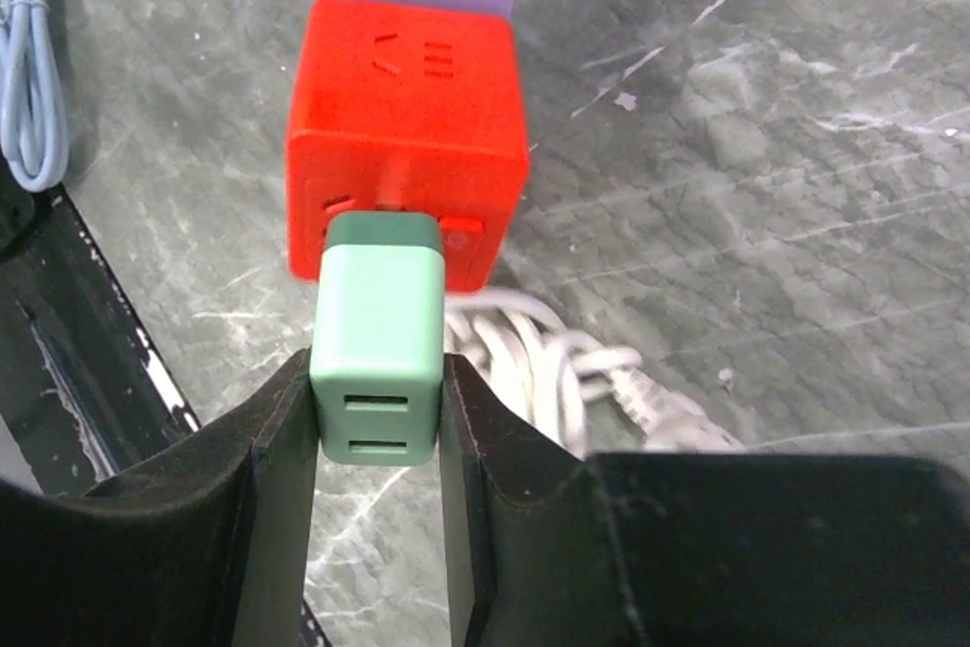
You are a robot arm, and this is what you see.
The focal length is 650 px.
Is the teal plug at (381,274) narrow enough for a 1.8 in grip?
Yes.
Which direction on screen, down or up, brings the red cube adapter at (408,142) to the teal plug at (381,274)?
down
